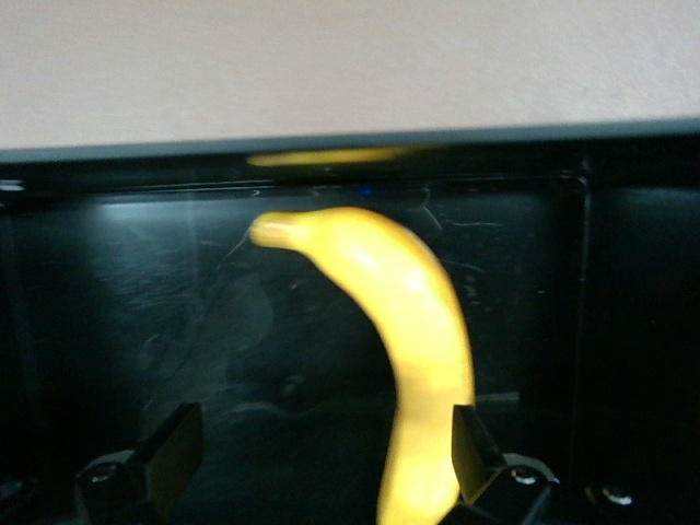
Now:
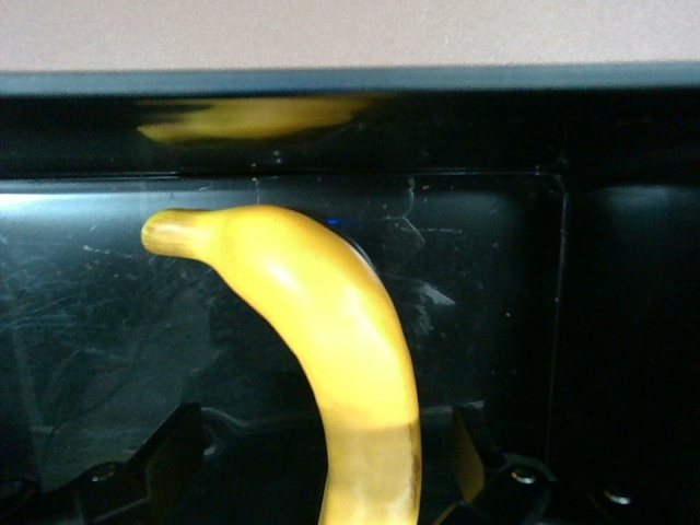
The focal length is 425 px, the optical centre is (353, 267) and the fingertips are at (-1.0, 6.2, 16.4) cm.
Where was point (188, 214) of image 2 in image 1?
[289, 215]
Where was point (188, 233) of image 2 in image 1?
[290, 230]
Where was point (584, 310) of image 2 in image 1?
[604, 287]
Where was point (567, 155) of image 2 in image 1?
[588, 163]
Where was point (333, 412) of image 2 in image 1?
[406, 366]
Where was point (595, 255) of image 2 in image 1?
[613, 242]
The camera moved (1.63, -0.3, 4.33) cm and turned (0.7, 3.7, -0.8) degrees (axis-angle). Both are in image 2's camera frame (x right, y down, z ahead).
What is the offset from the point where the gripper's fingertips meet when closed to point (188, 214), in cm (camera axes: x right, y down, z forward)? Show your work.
In image 1: (289, 215)
Lens distortion: small
With the camera's turn undone = (289, 215) rotated by (-0.7, -3.7, 0.8) degrees = (261, 219)
Parallax in x = 261 - 188 = 73 px
Pixels from centre = 261 - 353 = -92 px
Depth = (focal length × move right - pixels from centre × move ahead) / parallax = (425 × 1.63 - (-92) × 4.33) / 73 = (692.75 - (-398.36)) / 73 = 1091.11 / 73 = 14.9 cm
Right of the camera = (x - centre x) × depth / focal length = (188 - 353) × 14.9 / 425 = -5.8 cm
Down from the camera = (y - centre y) × depth / focal length = (214 - 267) × 14.9 / 425 = -1.9 cm
From the fingertips = (right, down, depth) - fingertips = (-5.8, -1.9, 14.9) - (-1.0, 6.2, 16.4) = (-4.8, -8.1, -1.5) cm
Would the fingertips close on that exact spot? no
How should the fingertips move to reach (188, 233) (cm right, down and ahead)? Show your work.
In image 1: (290, 230)
Lens distortion: small
With the camera's turn undone = (290, 230) rotated by (-0.7, -3.7, 0.8) degrees = (262, 234)
Parallax in x = 262 - 188 = 74 px
Pixels from centre = 262 - 353 = -91 px
Depth = (focal length × move right - pixels from centre × move ahead) / parallax = (425 × 1.63 - (-91) × 4.33) / 74 = (692.75 - (-394.03)) / 74 = 1086.78 / 74 = 14.7 cm
Right of the camera = (x - centre x) × depth / focal length = (188 - 353) × 14.7 / 425 = -5.7 cm
Down from the camera = (y - centre y) × depth / focal length = (233 - 267) × 14.7 / 425 = -1.2 cm
From the fingertips = (right, down, depth) - fingertips = (-5.7, -1.2, 14.7) - (-1.0, 6.2, 16.4) = (-4.7, -7.4, -1.7) cm
Would the fingertips close on that exact spot? no
